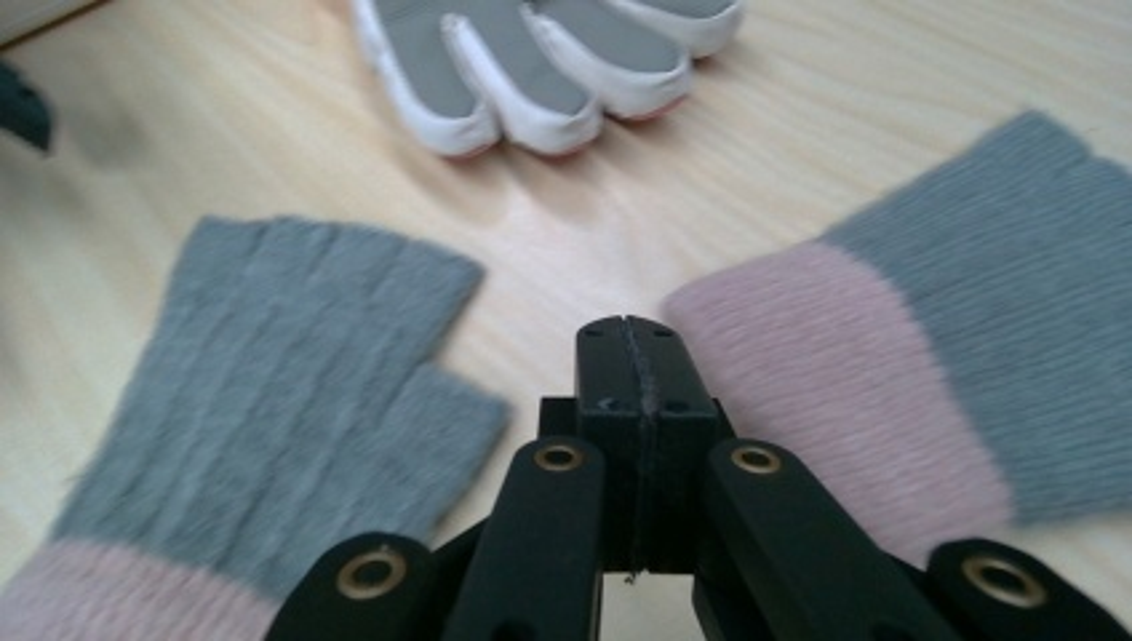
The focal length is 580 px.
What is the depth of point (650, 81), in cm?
17.6
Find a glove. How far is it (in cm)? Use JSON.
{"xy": [492, 65], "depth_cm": 18.7}
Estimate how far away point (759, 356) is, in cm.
13.9
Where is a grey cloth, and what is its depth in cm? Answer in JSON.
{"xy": [297, 439], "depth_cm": 15.4}
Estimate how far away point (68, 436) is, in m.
0.162
